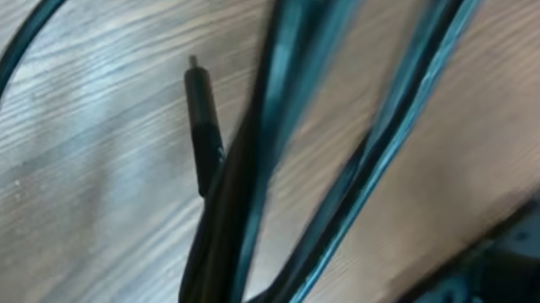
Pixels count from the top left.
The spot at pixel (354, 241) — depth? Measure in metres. About 0.473 metres
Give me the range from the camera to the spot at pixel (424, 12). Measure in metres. About 0.517 metres
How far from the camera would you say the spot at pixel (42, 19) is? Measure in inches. About 14.2 inches
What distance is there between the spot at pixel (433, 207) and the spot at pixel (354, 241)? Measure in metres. About 0.102 metres
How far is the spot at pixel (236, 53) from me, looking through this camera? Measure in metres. About 0.428 metres
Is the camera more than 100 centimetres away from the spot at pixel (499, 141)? No
